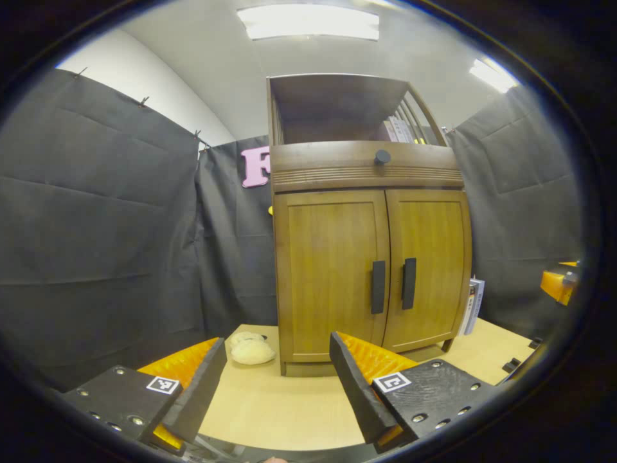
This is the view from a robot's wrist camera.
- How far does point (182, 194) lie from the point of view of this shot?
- 44.2 in.
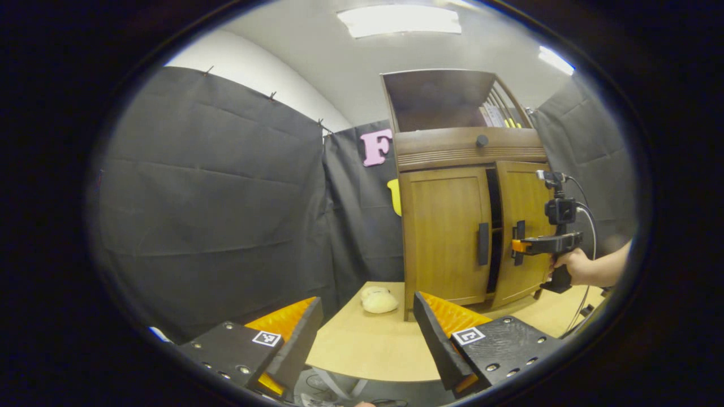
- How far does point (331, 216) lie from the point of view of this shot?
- 54.2 in.
